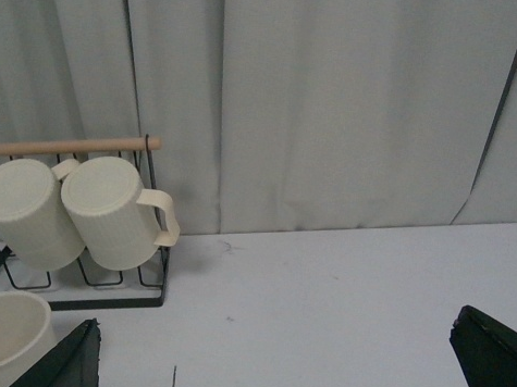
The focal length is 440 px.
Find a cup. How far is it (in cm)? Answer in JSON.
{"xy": [19, 195], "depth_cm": 39.7}
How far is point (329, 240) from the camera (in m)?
0.61
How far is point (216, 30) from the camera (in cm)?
46.1
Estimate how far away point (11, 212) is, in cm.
38.8
